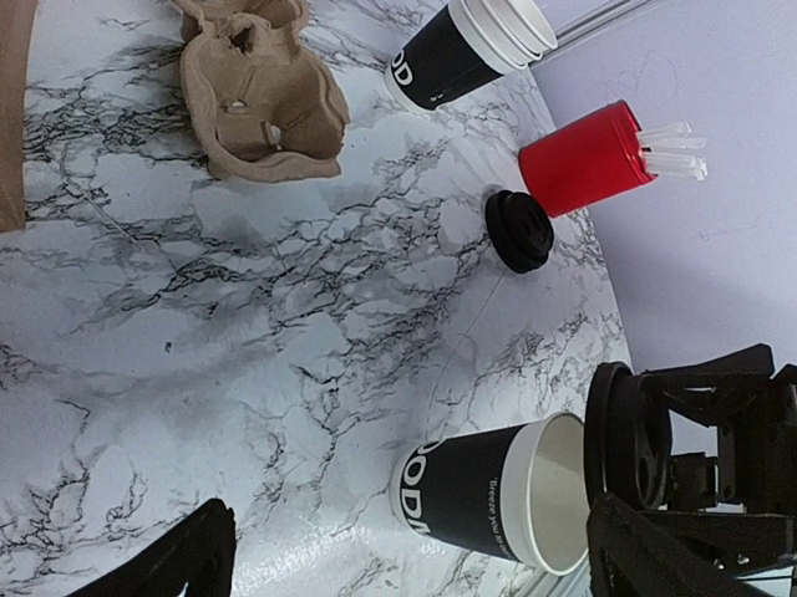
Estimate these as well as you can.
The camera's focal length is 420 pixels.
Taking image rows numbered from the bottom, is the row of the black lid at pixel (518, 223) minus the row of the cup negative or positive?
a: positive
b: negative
a: positive
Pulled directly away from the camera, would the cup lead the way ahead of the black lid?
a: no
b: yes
a: no
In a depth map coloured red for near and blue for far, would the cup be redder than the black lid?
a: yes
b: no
a: yes
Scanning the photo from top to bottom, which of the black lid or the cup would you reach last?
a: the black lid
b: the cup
b: the cup
